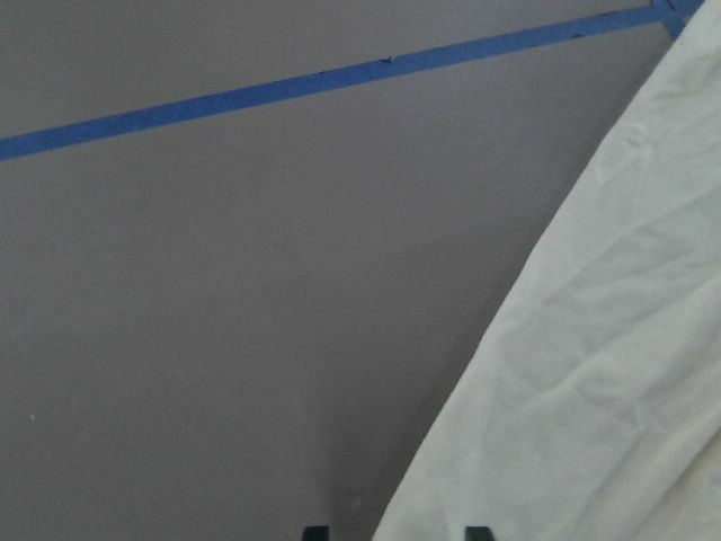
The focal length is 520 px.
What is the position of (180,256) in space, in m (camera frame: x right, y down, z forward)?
(-0.067, -0.006, 0.195)

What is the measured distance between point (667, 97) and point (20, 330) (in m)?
0.268

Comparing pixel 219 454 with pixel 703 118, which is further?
pixel 703 118

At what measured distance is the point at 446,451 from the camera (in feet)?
0.562

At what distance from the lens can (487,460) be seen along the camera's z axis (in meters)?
0.172

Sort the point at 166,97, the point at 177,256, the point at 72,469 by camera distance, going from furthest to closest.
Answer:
1. the point at 166,97
2. the point at 177,256
3. the point at 72,469

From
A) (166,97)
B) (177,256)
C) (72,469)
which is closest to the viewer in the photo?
(72,469)

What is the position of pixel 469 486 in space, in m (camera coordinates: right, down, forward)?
(0.035, 0.068, 0.169)

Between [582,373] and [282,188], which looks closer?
[582,373]

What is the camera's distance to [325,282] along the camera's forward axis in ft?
0.636

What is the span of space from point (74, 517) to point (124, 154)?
0.131 meters

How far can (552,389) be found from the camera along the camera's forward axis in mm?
180

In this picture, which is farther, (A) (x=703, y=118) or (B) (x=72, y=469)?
(A) (x=703, y=118)

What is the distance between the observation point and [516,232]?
20.3cm

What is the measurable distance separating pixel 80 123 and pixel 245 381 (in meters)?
0.126

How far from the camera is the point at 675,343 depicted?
0.605ft

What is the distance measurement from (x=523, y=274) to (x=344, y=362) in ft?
0.240

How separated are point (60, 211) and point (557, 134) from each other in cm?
19.9

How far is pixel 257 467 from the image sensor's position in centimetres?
17.3

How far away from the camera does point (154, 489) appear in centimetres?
17.0

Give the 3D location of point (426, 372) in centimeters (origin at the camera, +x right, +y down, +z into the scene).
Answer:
(2.3, 3.5, 18.5)

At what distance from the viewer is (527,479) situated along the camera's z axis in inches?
6.73
